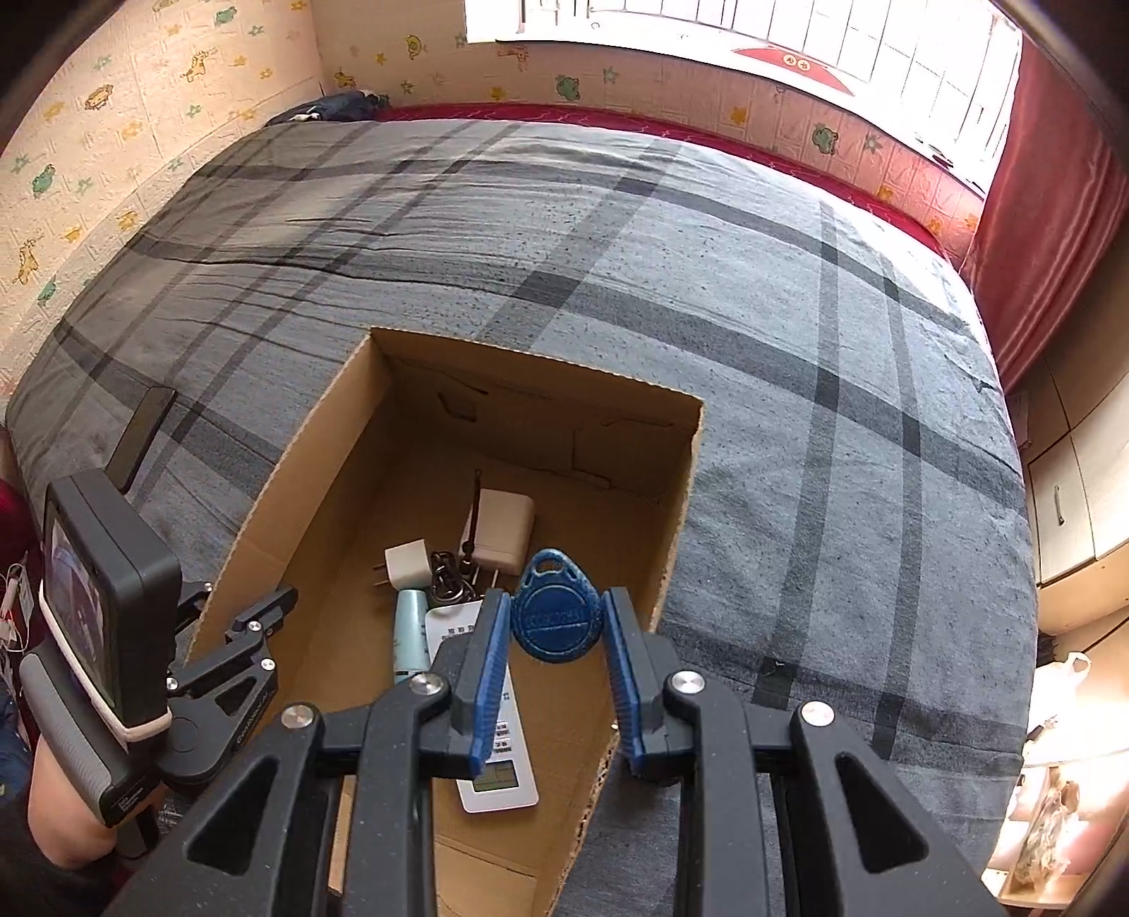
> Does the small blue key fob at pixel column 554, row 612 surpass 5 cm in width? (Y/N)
N
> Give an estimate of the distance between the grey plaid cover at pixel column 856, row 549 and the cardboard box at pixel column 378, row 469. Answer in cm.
about 38.9 cm
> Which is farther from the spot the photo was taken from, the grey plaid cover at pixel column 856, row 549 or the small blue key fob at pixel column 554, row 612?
the grey plaid cover
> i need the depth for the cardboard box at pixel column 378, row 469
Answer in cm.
about 31.4 cm
